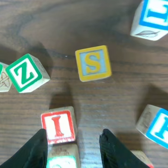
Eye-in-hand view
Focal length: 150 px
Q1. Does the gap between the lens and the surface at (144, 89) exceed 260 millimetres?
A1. No.

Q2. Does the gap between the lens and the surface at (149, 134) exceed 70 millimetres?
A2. Yes.

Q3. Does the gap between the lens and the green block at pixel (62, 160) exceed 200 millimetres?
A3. No.

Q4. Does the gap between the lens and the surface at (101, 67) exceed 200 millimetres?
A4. No.

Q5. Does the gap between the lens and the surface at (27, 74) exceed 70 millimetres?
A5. Yes.

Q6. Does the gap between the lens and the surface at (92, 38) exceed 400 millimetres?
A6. No.

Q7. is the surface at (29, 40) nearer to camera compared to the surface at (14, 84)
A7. No.

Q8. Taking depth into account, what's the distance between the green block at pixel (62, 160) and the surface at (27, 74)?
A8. It comes to 90 millimetres.

